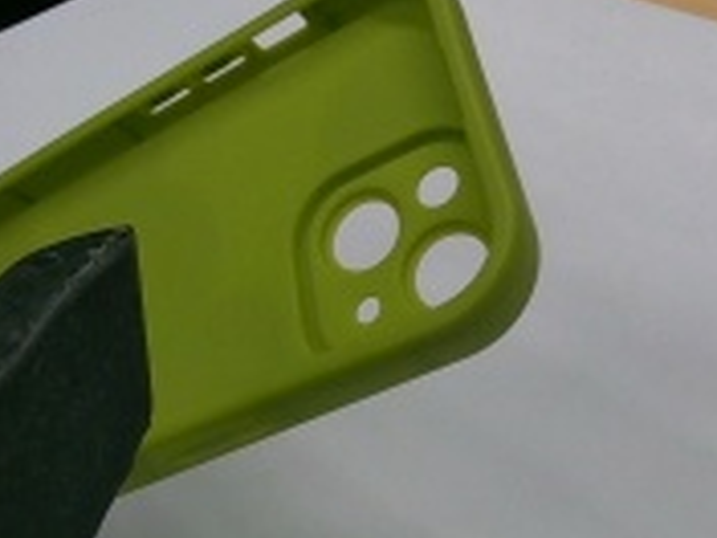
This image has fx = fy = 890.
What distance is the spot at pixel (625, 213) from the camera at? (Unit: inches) 12.7 inches
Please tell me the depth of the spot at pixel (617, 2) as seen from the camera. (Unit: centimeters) 43.5 centimeters
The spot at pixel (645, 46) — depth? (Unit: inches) 15.9 inches
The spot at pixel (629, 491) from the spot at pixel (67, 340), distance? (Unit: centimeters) 20.0 centimeters
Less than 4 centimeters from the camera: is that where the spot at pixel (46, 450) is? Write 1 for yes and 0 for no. 0
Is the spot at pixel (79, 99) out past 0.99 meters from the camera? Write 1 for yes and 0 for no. 0
